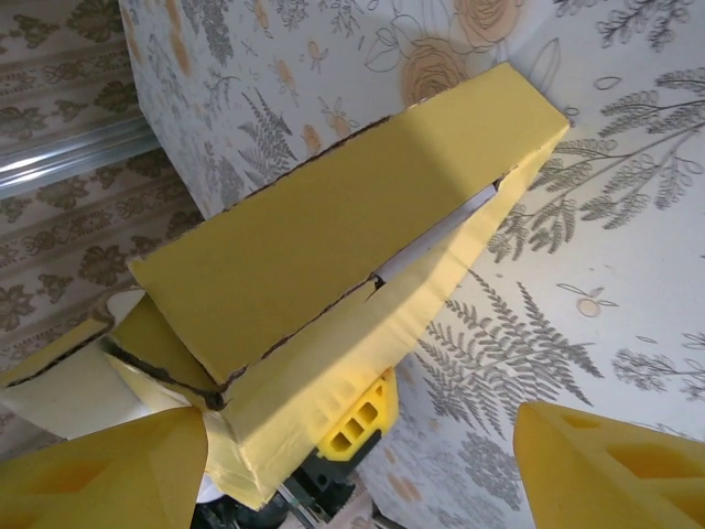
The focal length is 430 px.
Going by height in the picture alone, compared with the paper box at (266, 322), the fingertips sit lower.
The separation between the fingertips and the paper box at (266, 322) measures 3.2 centimeters.
